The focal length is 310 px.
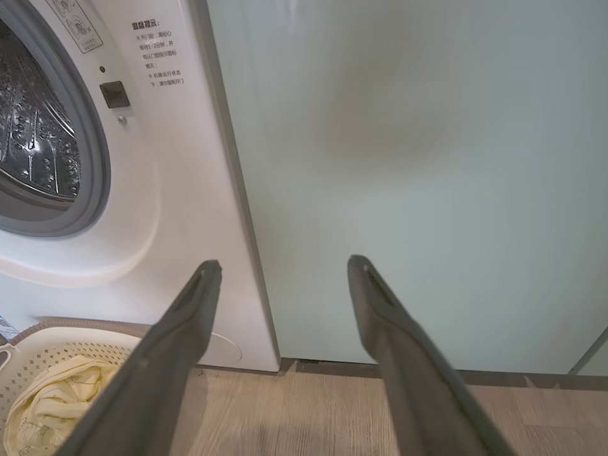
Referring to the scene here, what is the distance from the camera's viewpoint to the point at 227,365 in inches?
20.40

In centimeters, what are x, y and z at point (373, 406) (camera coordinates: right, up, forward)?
(11.2, -28.7, 49.9)

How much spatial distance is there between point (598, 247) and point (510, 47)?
0.228 m

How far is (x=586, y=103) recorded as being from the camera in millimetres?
231

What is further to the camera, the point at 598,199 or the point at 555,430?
the point at 555,430

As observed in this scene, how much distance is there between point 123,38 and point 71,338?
19.70 inches

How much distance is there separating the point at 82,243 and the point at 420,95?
0.433 m

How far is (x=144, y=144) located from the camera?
0.953 ft

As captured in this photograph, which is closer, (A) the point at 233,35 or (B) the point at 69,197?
(A) the point at 233,35

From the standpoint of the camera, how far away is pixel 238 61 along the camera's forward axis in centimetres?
22.7

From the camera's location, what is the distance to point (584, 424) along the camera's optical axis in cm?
46.5

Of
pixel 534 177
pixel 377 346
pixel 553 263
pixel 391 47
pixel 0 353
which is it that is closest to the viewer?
pixel 377 346

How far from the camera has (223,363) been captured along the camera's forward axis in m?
0.516

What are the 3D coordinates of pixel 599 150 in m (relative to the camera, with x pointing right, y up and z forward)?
(0.237, 0.062, 0.251)

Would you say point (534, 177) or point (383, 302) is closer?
point (383, 302)

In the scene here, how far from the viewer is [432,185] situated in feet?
0.917

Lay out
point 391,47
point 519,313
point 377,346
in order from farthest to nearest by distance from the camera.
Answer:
1. point 519,313
2. point 391,47
3. point 377,346

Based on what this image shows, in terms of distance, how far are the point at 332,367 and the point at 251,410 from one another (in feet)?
0.501

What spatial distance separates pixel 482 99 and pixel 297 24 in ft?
0.477

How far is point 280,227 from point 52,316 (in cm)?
46.5

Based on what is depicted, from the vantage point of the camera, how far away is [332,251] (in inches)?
13.23

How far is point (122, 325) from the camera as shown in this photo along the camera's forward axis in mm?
468

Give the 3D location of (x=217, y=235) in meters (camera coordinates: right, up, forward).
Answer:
(-0.095, -0.009, 0.337)
